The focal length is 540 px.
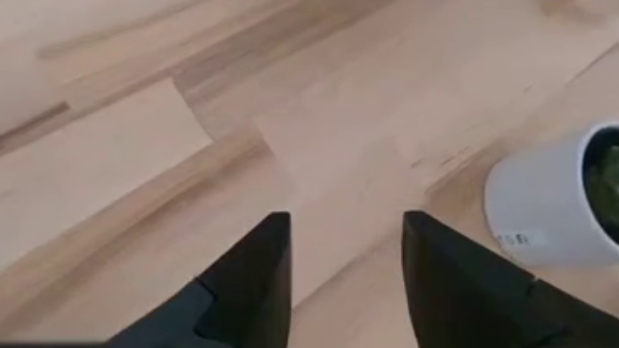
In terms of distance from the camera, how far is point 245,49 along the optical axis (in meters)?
0.30

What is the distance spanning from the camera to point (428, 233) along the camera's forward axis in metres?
0.10

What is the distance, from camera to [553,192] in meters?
0.29

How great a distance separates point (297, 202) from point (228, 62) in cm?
8.5

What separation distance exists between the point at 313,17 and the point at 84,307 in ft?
0.66

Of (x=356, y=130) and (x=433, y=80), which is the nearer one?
(x=356, y=130)

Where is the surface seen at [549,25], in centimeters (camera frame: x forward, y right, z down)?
(39.6, 17.8, -11.0)

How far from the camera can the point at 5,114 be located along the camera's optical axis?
24.6cm

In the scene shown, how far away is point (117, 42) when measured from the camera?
0.27 m

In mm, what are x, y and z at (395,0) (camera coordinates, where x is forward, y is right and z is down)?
(346, 56, -113)

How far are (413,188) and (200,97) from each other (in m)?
0.13

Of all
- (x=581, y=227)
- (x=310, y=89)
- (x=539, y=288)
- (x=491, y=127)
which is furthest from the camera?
(x=491, y=127)

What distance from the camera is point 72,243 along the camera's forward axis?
0.804ft

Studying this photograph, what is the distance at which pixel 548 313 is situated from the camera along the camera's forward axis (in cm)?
6.6

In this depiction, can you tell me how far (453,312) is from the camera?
81 mm

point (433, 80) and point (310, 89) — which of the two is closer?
point (310, 89)

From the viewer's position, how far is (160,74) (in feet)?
0.91

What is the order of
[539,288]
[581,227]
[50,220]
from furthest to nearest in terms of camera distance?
[581,227] > [50,220] > [539,288]

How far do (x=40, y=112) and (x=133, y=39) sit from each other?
60 millimetres

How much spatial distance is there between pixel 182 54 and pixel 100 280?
12.2 cm

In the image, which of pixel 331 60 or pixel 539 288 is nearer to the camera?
pixel 539 288

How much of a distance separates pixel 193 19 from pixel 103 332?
0.542 feet

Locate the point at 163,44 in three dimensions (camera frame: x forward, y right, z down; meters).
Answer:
(0.281, -0.077, -0.069)
